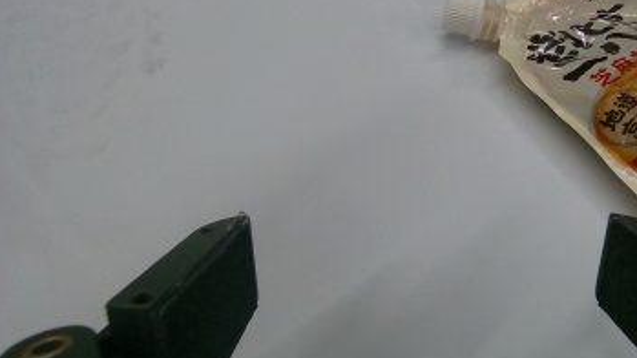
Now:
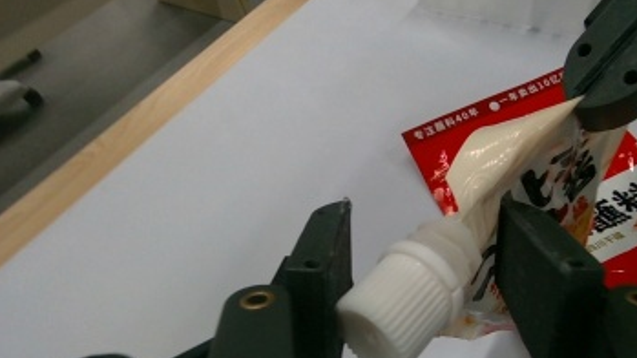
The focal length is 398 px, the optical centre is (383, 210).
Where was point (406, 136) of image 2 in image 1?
out of view
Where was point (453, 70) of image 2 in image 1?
out of view
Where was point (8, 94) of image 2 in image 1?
out of view
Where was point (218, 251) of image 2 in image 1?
out of view
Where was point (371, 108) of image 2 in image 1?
out of view
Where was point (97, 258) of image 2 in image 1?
out of view
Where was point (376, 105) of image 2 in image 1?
out of view
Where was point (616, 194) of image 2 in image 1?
out of view
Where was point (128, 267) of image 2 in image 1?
out of view
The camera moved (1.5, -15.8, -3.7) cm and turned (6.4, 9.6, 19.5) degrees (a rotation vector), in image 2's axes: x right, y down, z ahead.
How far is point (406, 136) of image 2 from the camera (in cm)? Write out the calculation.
In image 1: out of view, so can't triangulate
Depth: about 31.1 cm
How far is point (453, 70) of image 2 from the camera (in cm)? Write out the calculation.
In image 1: out of view, so can't triangulate
Depth: about 37.6 cm
